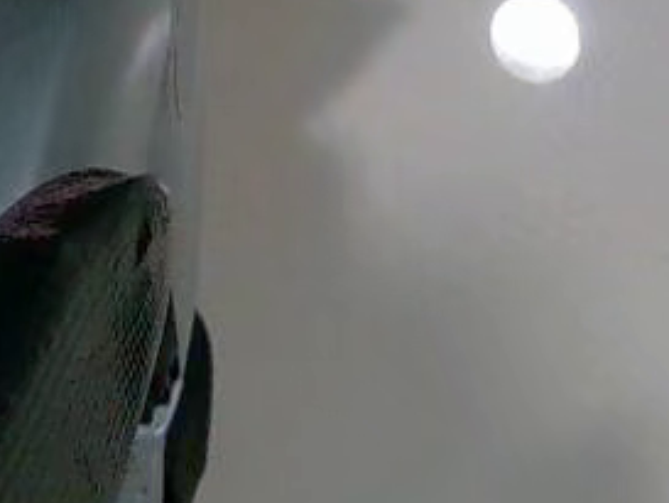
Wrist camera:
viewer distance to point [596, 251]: 58.8 cm
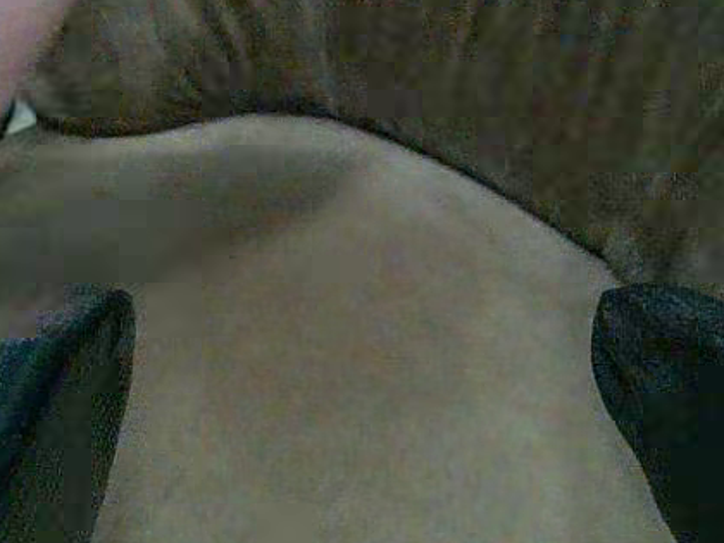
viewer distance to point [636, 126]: 49.3 cm
